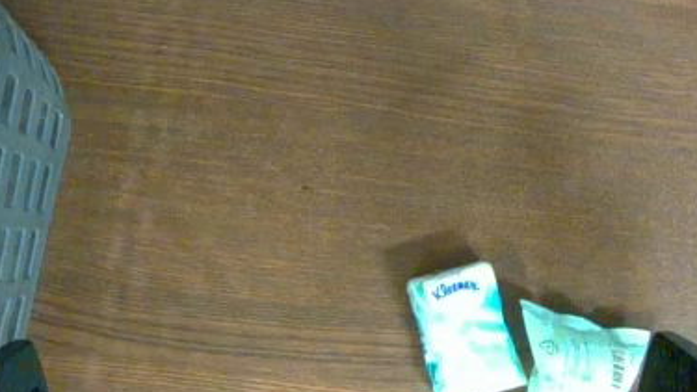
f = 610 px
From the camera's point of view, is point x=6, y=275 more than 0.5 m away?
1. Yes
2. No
2
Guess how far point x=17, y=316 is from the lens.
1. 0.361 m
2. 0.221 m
1
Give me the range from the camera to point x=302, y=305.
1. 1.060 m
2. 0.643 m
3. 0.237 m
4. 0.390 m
4
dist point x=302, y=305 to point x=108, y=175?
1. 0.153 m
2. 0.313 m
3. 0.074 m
1
